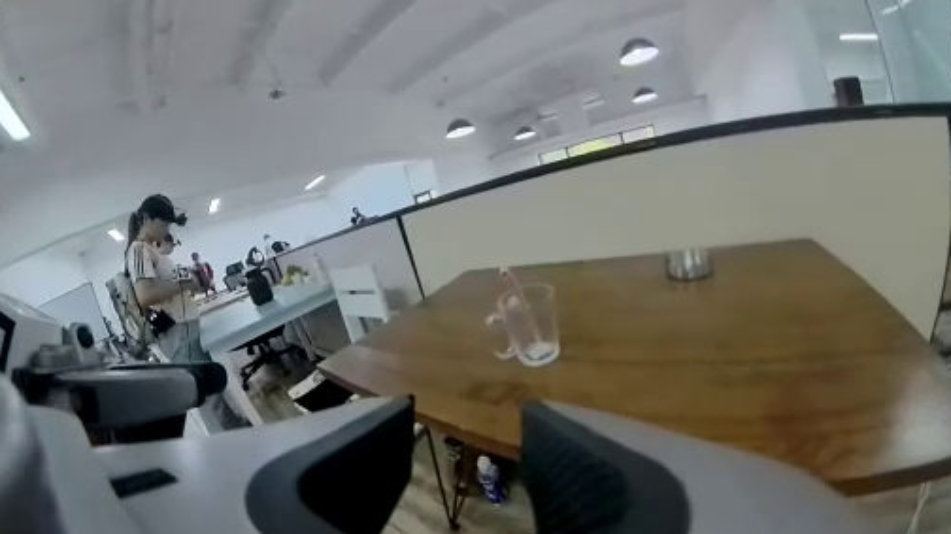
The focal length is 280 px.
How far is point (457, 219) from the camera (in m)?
0.989
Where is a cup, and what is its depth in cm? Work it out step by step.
Location: (527, 317)
Endpoints: (517, 287), (526, 364)
Size in pixels = √((526 − 517)² + (364 − 287)²) = 78 px
Physical size ≈ 11.0 cm
Depth = focal length × physical size ÷ size in pixels = 280 × 11.0 ÷ 78 = 39.5 cm
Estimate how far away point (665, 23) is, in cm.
330.8
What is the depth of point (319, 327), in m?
2.152
